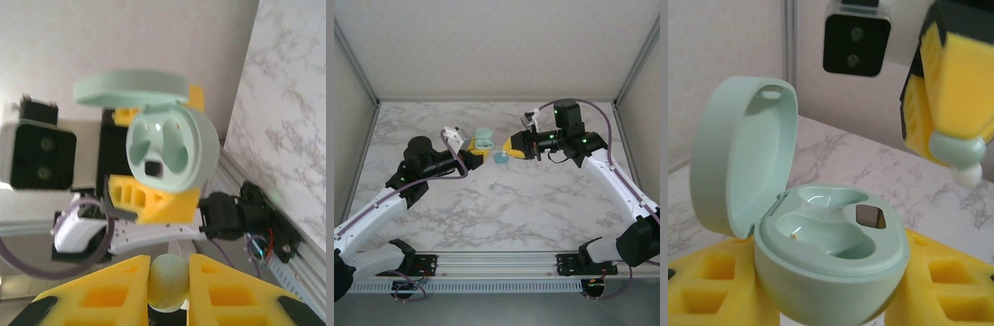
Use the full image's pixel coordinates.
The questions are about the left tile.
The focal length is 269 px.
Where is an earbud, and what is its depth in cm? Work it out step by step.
Pixel: (168, 280)
Edges: (167, 311), (170, 254)
Apparent span = √((170 - 167)² + (311 - 254)²) = 57 px
Real span ≈ 1.8 cm
Depth = focal length · real span / apparent span = 269 · 1.8 / 57 = 8.5 cm
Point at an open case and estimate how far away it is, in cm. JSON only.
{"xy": [168, 153], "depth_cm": 12.2}
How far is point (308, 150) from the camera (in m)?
0.453
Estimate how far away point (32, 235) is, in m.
0.791
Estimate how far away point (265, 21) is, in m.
0.573
